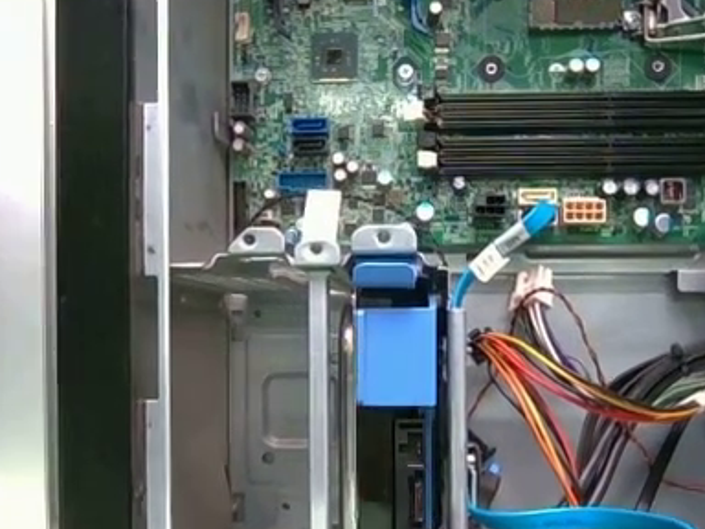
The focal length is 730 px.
So how far is the motherboard at column 525, row 50 from the disk at column 397, row 493 (meters)? A rough figure will do. Leave out the unit.
0.23
Say the depth of the motherboard at column 525, row 50. Give it in meters. A rough figure will do. Leave out the unit.
0.34
Tell me: the disk at column 397, row 493 or the point at column 665, row 79, which is nearer the camera?
disk at column 397, row 493
I want to know how far the point at column 300, row 318 is from the camera. Give it in meters. A rough figure will do. Leave out the unit.
0.35
Is the point at column 368, row 329 farther from the camera than the point at column 478, row 450? Yes or no?
No.
please estimate depth for the point at column 417, row 0
Give it in meters. A rough figure will do. Leave out the unit.
0.34
For this image, determine the depth of the point at column 538, row 72. Give it in meters. A rough figure will do. Leave out the unit.
0.34
